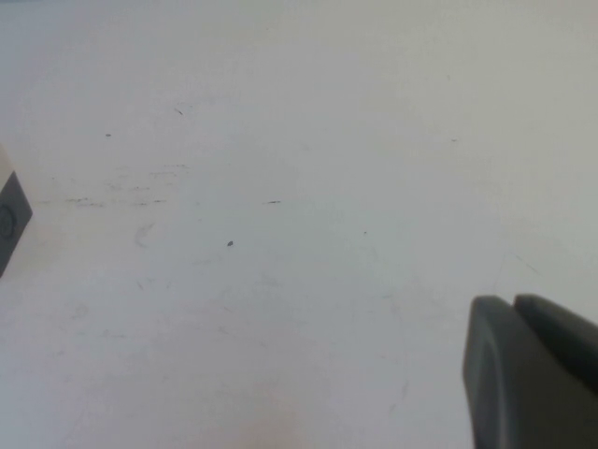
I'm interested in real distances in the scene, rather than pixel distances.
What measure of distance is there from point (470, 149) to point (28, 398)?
0.319m

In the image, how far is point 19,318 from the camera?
31.9cm

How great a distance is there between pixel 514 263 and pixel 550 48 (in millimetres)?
278

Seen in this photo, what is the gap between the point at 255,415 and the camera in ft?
0.843

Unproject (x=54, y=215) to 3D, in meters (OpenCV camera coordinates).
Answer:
(-0.162, -0.010, 0.389)

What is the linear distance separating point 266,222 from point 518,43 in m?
0.308

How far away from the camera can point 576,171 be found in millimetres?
376

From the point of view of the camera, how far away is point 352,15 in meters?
0.571

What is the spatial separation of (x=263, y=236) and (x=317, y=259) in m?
0.041

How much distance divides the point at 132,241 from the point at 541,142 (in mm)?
290

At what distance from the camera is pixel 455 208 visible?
358 millimetres

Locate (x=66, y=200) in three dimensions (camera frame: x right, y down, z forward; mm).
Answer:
(-158, -21, 400)

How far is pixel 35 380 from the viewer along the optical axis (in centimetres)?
28.5

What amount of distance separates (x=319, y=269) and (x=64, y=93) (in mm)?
319

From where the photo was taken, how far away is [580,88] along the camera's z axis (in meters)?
0.452

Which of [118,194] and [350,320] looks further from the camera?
[118,194]

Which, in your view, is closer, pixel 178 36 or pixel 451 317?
pixel 451 317

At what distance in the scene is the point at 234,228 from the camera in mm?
363

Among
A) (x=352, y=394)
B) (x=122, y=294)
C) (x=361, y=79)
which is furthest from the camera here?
(x=361, y=79)

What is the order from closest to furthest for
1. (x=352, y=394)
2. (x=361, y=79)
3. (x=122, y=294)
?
1. (x=352, y=394)
2. (x=122, y=294)
3. (x=361, y=79)

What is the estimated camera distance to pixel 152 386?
27.4 centimetres

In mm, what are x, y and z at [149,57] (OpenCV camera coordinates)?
(-135, -164, 538)

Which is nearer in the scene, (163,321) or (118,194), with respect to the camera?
(163,321)
